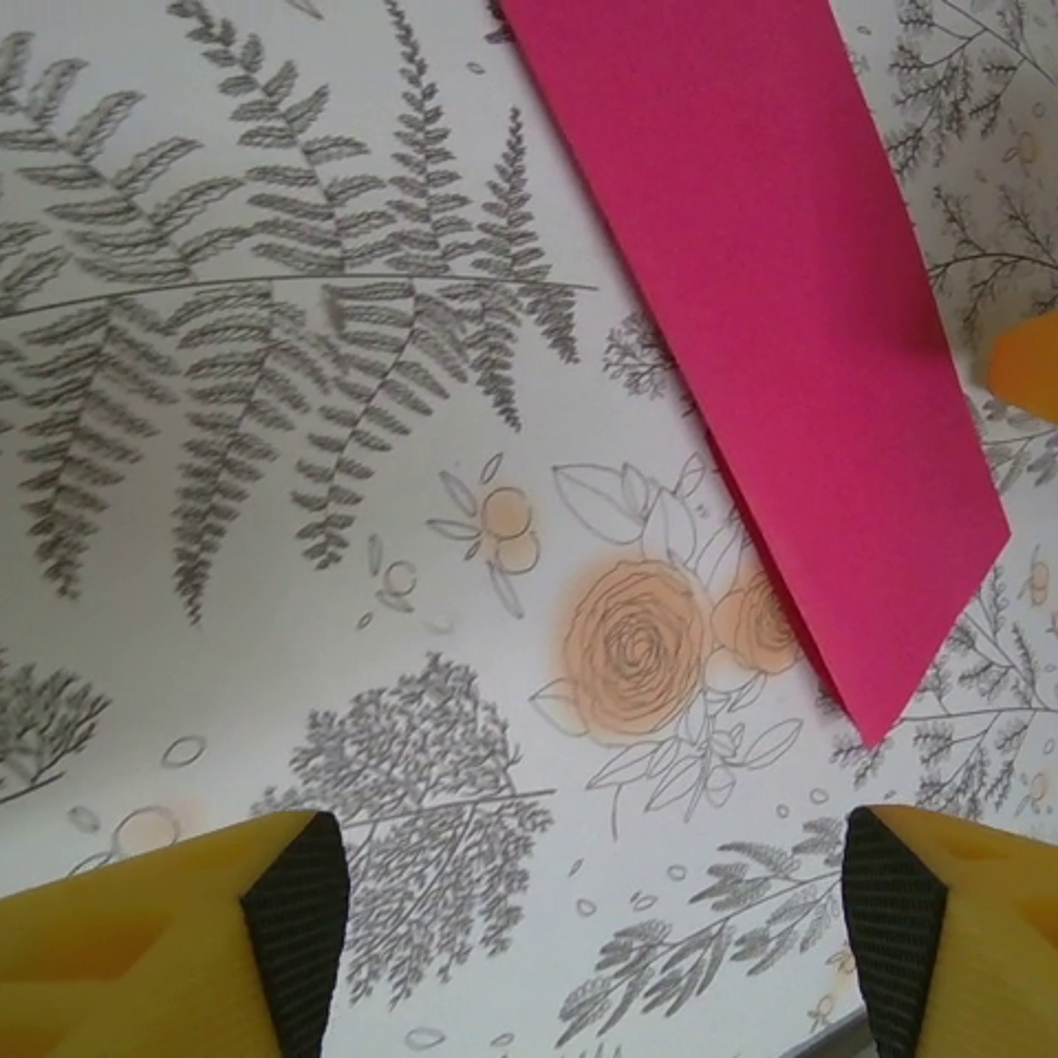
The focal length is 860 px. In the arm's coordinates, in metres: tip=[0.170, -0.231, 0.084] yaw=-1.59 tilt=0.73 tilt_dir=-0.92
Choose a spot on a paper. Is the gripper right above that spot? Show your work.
Paper: at (715, 122)
Where the gripper would land: (361, 717)
Error right in the picture ≈ 0.081 m
Error up in the picture ≈ 0.122 m
Picture right, in the arm's axes = (cos(yaw), sin(yaw)) = (cos(-1.59), sin(-1.59)) = (-0.019, -1.000)
Picture up, in the arm's axes = (-sin(yaw), cos(yaw)) = (1.000, -0.019)
Move = error right · picture right + error up · picture up = 0.081 · (-0.019, -1.000) + 0.122 · (1.000, -0.019) = (0.120, -0.083) m
Target = tip + move = (0.170, -0.231) + (0.120, -0.083) = (0.290, -0.314) m
Distance to move = √(0.120² + (-0.083)²) = 0.146 m
Lined up (within 0.02 m)? 0.146 ≥ 0.02, so no
